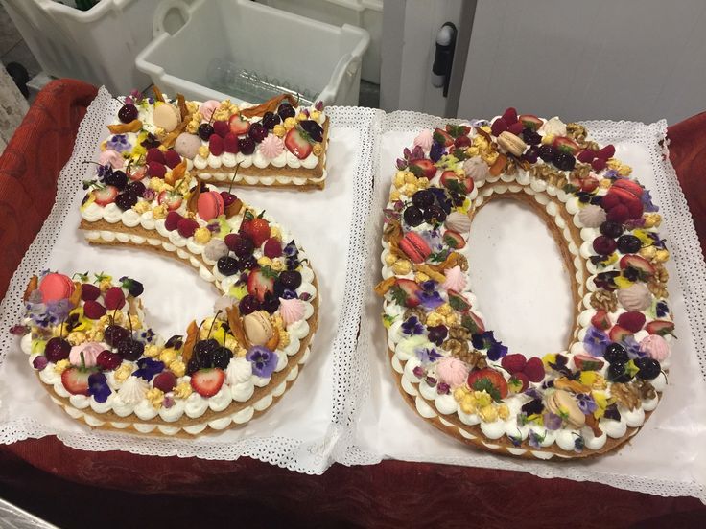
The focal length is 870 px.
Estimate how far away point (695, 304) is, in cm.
97.7
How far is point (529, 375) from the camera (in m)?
0.88
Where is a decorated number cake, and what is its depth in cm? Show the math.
Position in the image: (592, 258)
Endpoints: (477, 123), (575, 456)
Apparent span = √((575 − 477)² + (456 − 123)²) = 347 px
True span ≈ 37.0 cm
Distance from the camera = focal length × true span ÷ apparent span = 870 × 37.0 ÷ 347 = 92.8 cm
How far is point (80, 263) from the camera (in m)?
1.01
